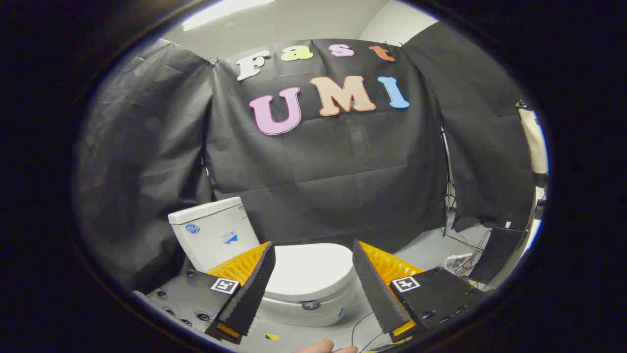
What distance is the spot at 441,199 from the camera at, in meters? 0.917 m
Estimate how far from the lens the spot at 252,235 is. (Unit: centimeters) 64.3 cm
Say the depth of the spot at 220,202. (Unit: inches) 20.9 in
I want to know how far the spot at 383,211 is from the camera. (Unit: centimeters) 83.4 cm
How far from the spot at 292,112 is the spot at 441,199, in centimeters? 121.4 cm
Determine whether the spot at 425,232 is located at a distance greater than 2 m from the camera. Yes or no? no
